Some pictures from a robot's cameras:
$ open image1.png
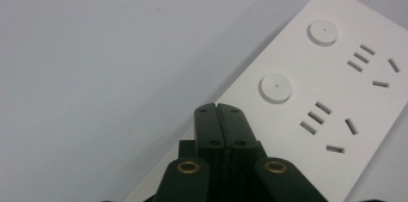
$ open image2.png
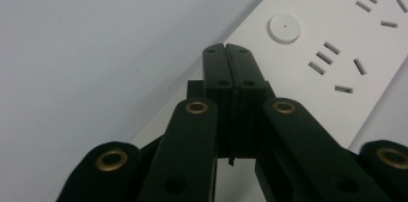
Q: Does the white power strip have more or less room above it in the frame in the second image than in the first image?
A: less
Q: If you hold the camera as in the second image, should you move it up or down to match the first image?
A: up
